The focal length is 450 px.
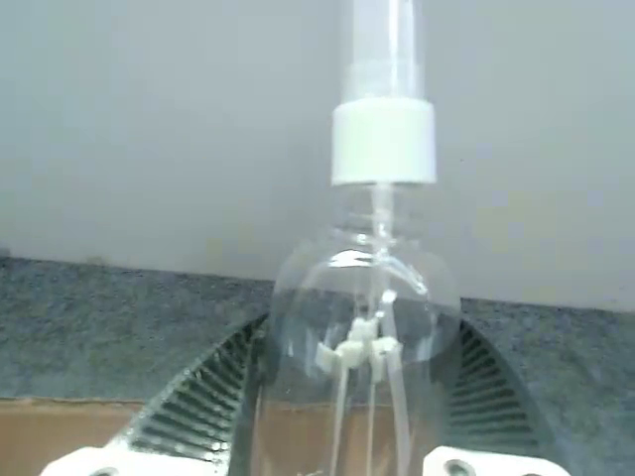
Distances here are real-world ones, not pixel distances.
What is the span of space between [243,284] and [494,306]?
13.5cm

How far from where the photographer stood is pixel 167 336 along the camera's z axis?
213 millimetres

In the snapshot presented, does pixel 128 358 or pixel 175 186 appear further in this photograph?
pixel 175 186

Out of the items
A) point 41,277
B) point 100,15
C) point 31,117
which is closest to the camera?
point 100,15

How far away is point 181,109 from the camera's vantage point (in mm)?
210

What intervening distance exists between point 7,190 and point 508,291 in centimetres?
27.8

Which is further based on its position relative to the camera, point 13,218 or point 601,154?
point 13,218

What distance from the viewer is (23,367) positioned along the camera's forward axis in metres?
0.20

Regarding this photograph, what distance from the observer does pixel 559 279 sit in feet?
0.75

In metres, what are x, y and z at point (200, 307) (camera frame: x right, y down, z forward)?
(-0.066, 0.036, 0.231)

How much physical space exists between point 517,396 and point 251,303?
16.2 centimetres

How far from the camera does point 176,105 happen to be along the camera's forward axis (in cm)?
20.9

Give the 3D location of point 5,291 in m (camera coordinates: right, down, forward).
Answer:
(-0.175, 0.029, 0.242)

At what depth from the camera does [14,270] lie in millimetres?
259

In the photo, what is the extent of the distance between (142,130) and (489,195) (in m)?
0.17

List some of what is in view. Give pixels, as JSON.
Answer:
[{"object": "clear bottle", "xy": [362, 298]}]

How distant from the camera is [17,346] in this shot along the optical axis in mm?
206

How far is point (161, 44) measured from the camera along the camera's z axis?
19.5 centimetres
